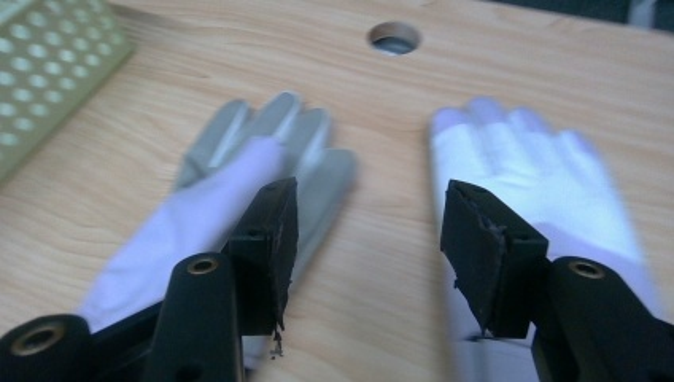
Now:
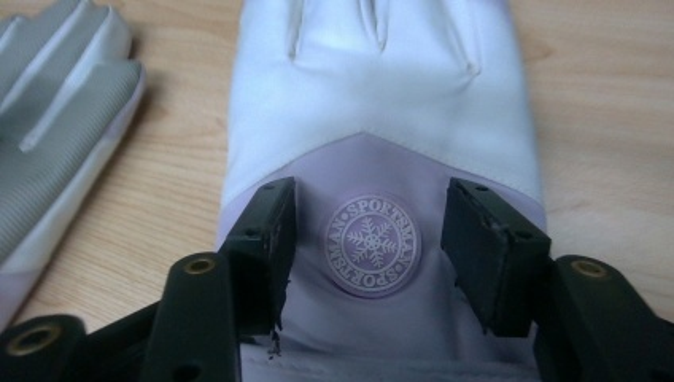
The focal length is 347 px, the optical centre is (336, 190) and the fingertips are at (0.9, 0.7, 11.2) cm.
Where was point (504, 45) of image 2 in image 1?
[604, 177]
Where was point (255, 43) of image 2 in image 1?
[457, 160]
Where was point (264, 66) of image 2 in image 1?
[470, 176]
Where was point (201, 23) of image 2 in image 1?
[376, 126]
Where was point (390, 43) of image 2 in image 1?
[548, 173]
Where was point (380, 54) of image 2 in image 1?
[543, 179]
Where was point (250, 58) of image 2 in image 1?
[453, 168]
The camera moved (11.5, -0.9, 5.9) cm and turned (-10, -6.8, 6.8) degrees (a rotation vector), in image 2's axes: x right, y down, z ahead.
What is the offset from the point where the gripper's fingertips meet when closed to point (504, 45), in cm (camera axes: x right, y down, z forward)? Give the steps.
Same point in image 1: (604, 177)
Lens distortion: small
Without the rotation = (604, 177) rotated by (10, 6.8, -6.8) degrees = (679, 71)
Parallax in x = 679 − 504 = 175 px
Pixels from centre = 679 − 336 = 343 px
Depth = (focal length × move right − pixels from centre × move ahead) / parallax = (347 × 11.5 − 343 × 5.9) / 175 = (3990.5 − 2023.7) / 175 = 1966.8 / 175 = 11.2 cm
Right of the camera = (x − centre x) × depth / focal length = (504 − 336) × 11.2 / 347 = 5.4 cm
Down from the camera = (y − centre y) × depth / focal length = (45 − 190) × 11.2 / 347 = -4.7 cm
Offset = (right, down, depth) − fingertips = (5.4, -4.7, 11.2) − (0.9, 0.7, 11.2) = (4.5, -5.4, 0.0) cm
Is that point where the fingertips would close? no
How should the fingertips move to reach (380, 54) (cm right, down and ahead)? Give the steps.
Same point in image 1: (543, 179)
Lens distortion: small
Without the rotation = (543, 179) rotated by (10, 6.8, -6.8) degrees = (604, 84)
Parallax in x = 604 − 380 = 224 px
Pixels from centre = 604 − 336 = 268 px
Depth = (focal length × move right − pixels from centre × move ahead) / parallax = (347 × 11.5 − 268 × 5.9) / 224 = (3990.5 − 1581.2) / 224 = 2409.3 / 224 = 10.8 cm
Right of the camera = (x − centre x) × depth / focal length = (380 − 336) × 10.8 / 347 = 1.4 cm
Down from the camera = (y − centre y) × depth / focal length = (54 − 190) × 10.8 / 347 = -4.2 cm
Offset = (right, down, depth) − fingertips = (1.4, -4.2, 10.8) − (0.9, 0.7, 11.2) = (0.5, -4.9, -0.4) cm
Is that point where the fingertips would close? no
